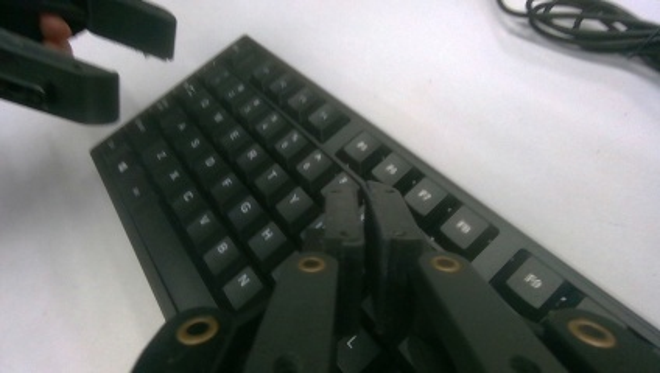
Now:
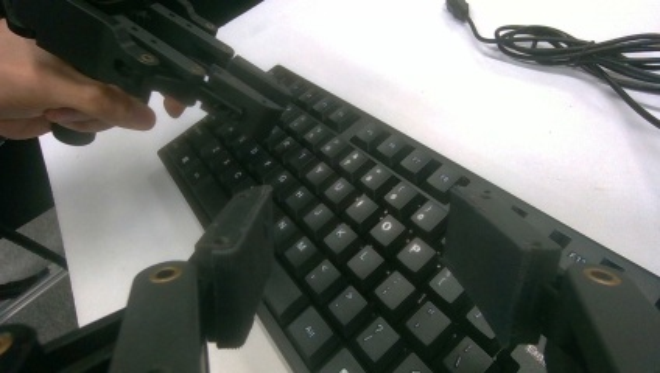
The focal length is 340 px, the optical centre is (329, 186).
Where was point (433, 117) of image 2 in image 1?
[443, 119]
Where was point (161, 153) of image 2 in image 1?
[94, 153]
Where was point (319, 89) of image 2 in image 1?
[297, 75]
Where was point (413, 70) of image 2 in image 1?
[417, 50]
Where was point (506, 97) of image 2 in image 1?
[539, 96]
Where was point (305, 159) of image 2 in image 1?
[276, 180]
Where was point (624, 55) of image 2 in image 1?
out of view
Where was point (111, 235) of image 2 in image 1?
[31, 262]
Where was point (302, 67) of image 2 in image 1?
[278, 37]
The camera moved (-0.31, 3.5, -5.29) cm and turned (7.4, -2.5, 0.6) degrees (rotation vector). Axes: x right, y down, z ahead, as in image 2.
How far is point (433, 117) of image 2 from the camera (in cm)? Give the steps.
Match in image 1: (443, 119)
Lens distortion: small
Corrected for the turn = (443, 119) rotated by (-7.4, 2.5, -0.6) degrees = (457, 162)
Disparity in y = 162 - 117 = 45 px
Pixels from centre = 162 - 186 = -24 px
Depth = (focal length * move down - pixels from centre * move ahead) / disparity = (340 * 3.5 - (-24) * (-5.29)) / 45 = (1190 - 126.96) / 45 = 1063.04 / 45 = 23.6 cm
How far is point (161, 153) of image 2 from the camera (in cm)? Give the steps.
Match in image 1: (94, 153)
Lens distortion: small
Corrected for the turn = (94, 153) rotated by (-7.4, 2.5, -0.6) degrees = (116, 200)
Disparity in y = 200 - 153 = 47 px
Pixels from centre = 200 - 186 = 14 px
Depth = (focal length * move down - pixels from centre * move ahead) / disparity = (340 * 3.5 - 14 * (-5.29)) / 47 = (1190 - (-74.06)) / 47 = 1264.06 / 47 = 26.9 cm
